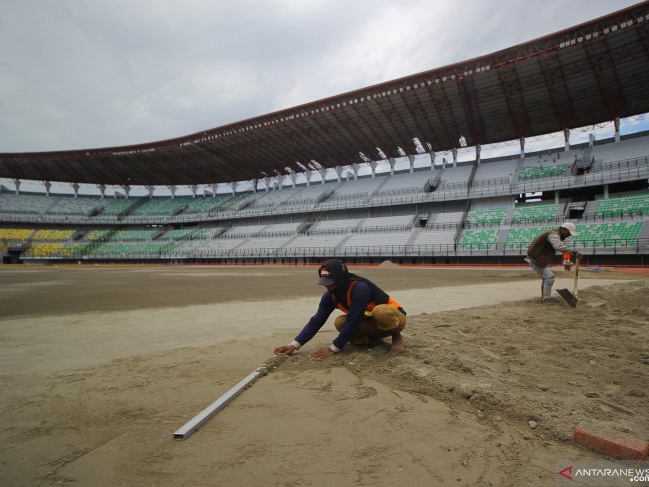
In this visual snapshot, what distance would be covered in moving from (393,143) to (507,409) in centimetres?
4623

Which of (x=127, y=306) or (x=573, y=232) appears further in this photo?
(x=127, y=306)

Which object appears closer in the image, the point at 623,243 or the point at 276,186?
the point at 623,243

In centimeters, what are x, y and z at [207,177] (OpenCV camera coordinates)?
(-2164, -1230, 6488)

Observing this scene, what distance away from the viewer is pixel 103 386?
345 cm

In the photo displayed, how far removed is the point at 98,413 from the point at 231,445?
134 cm

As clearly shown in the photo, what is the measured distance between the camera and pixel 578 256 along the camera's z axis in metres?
7.83

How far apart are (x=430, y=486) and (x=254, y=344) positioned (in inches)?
140

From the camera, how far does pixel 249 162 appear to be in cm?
5696

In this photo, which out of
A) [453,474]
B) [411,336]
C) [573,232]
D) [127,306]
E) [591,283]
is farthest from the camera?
[591,283]

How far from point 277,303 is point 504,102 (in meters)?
36.7

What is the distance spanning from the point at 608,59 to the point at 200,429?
40396mm

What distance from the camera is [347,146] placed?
48.2 metres

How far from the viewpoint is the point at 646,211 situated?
2914cm

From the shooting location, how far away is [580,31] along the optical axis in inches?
1055

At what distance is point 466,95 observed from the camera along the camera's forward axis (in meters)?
34.7

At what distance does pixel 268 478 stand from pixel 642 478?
81.0 inches

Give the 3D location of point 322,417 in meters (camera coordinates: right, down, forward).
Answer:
(-0.01, 1.35, 2.68)

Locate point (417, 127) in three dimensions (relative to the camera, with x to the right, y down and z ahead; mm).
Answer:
(11334, -14084, 41196)

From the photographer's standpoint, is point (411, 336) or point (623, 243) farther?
point (623, 243)

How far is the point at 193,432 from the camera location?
8.06 ft

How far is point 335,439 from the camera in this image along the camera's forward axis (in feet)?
7.65

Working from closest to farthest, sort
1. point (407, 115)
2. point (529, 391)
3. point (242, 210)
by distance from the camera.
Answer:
point (529, 391)
point (407, 115)
point (242, 210)
